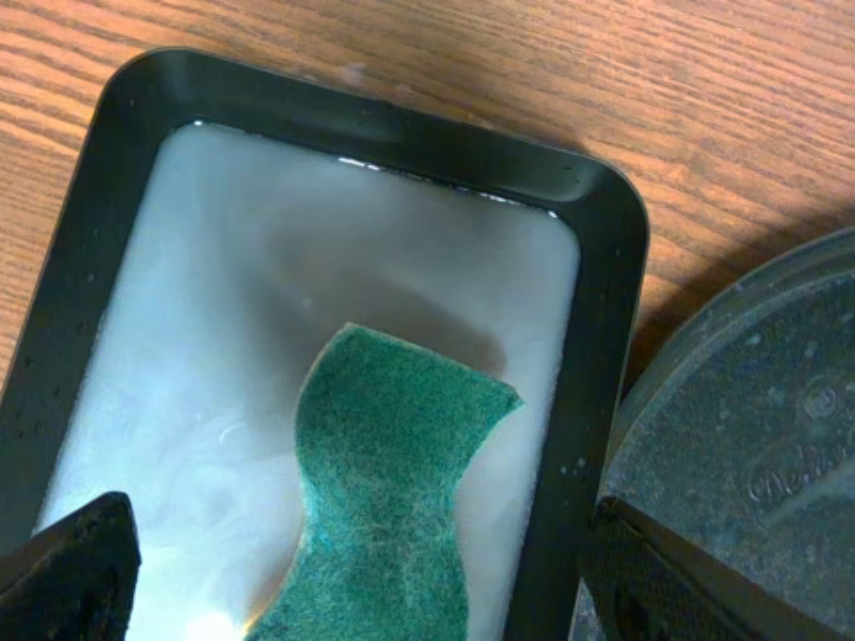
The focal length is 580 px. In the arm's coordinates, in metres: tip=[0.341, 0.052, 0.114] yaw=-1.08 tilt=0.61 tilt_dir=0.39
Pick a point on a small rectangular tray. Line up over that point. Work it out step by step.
Small rectangular tray: pixel (177, 88)
Where the gripper would land: (338, 469)
Error right in the picture ≈ -0.060 m
Error up in the picture ≈ 0.132 m
Picture right, in the arm's axes = (cos(yaw), sin(yaw)) = (cos(-1.08), sin(-1.08)) = (0.471, -0.882)
Picture up, in the arm's axes = (-sin(yaw), cos(yaw)) = (0.882, 0.471)
Move = error right × picture right + error up × picture up = -0.060 × (0.471, -0.882) + 0.132 × (0.882, 0.471) = (0.088, 0.115) m
Target = tip + move = (0.341, 0.052) + (0.088, 0.115) = (0.429, 0.167) m
Distance to move = √(0.088² + 0.115²) = 0.145 m
Already lined up (within 0.02 m)? 0.145 ≥ 0.02, so no
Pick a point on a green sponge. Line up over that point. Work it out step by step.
Green sponge: pixel (399, 415)
Where the gripper would land: (338, 469)
Error right in the picture ≈ 0.020 m
Error up in the picture ≈ 0.018 m
Picture right, in the arm's axes = (cos(yaw), sin(yaw)) = (cos(-1.08), sin(-1.08)) = (0.471, -0.882)
Picture up, in the arm's axes = (-sin(yaw), cos(yaw)) = (0.882, 0.471)
Move = error right × picture right + error up × picture up = 0.020 × (0.471, -0.882) + 0.018 × (0.882, 0.471) = (0.025, -0.009) m
Target = tip + move = (0.341, 0.052) + (0.025, -0.009) = (0.366, 0.043) m
Distance to move = √(0.025² + (-0.009)²) = 0.027 m
Already lined up (within 0.02 m)? 0.027 ≥ 0.02, so no
